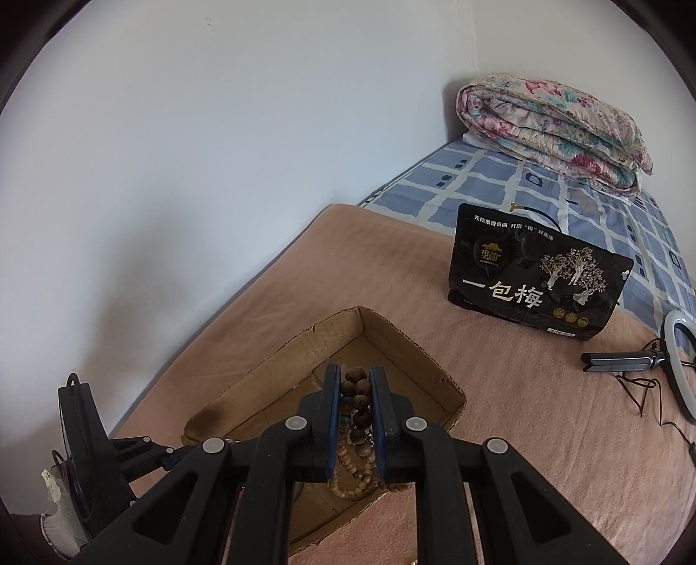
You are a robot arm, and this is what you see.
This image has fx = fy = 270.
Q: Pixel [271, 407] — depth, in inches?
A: 11.7
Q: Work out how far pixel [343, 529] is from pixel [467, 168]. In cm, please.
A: 85.6
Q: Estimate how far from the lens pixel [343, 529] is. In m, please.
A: 0.199
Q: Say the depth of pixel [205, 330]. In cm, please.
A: 38.7
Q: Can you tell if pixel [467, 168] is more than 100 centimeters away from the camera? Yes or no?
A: No
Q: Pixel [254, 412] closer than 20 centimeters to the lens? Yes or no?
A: No
